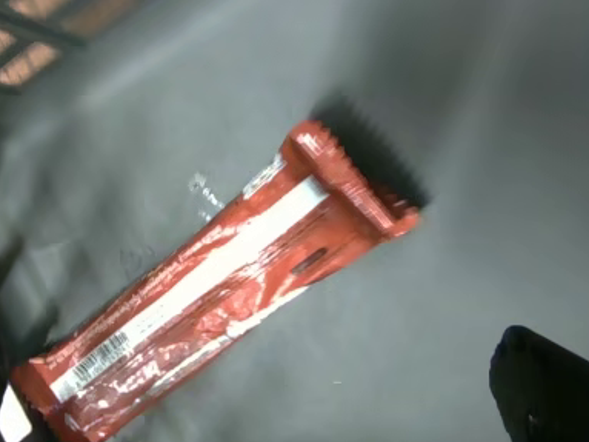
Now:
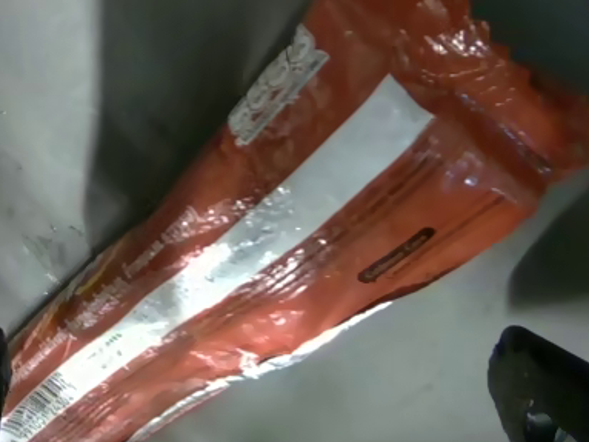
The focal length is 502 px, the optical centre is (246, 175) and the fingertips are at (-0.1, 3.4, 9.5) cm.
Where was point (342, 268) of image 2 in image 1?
[283, 265]
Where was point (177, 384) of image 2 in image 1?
[189, 343]
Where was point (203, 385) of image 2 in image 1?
[204, 344]
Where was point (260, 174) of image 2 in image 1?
[251, 213]
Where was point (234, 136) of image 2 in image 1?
[243, 195]
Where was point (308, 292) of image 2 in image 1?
[266, 278]
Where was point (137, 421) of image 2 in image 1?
[159, 373]
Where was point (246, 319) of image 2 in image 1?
[234, 293]
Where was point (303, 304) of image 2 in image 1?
[262, 284]
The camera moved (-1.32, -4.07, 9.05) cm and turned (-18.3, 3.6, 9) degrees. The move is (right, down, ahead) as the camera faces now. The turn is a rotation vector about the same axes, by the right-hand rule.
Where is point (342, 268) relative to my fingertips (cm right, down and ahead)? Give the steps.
Same point in image 1: (283, 265)
Lens distortion: small
With the camera's turn undone = (283, 265) rotated by (18.3, -3.6, -9) degrees = (252, 99)
Parallax in y = 99 - 268 = -169 px
Pixels from centre = 99 - 175 = -76 px
Depth = (focal length * move down - pixels from centre * move ahead) / parallax = (502 * (-4.07) - (-76) * 9.05) / (-169) = (-2043.14 - (-687.8)) / (-169) = -1355.34 / (-169) = 8.0 cm
Right of the camera = (x - centre x) * depth / focal length = (342 - 246) * 8.0 / 502 = 1.5 cm
Down from the camera = (y - centre y) * depth / focal length = (268 - 175) * 8.0 / 502 = 1.5 cm
Offset = (right, down, depth) - fingertips = (1.5, 1.5, 8.0) - (-0.1, 3.4, 9.5) = (1.6, -1.9, -1.5) cm
Between the fingers? no
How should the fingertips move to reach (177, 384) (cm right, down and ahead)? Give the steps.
Same point in image 1: (189, 343)
Lens distortion: small
With the camera's turn undone = (189, 343) rotated by (18.3, -3.6, -9) degrees = (174, 187)
Parallax in y = 187 - 384 = -197 px
Pixels from centre = 187 - 175 = 12 px
Depth = (focal length * move down - pixels from centre * move ahead) / parallax = (502 * (-4.07) - 12 * 9.05) / (-197) = (-2043.14 - 108.6) / (-197) = -2151.74 / (-197) = 10.9 cm
Right of the camera = (x - centre x) * depth / focal length = (177 - 246) * 10.9 / 502 = -1.5 cm
Down from the camera = (y - centre y) * depth / focal length = (384 - 175) * 10.9 / 502 = 4.5 cm
Offset = (right, down, depth) - fingertips = (-1.5, 4.5, 10.9) - (-0.1, 3.4, 9.5) = (-1.4, 1.1, 1.4) cm
Between the fingers? maybe
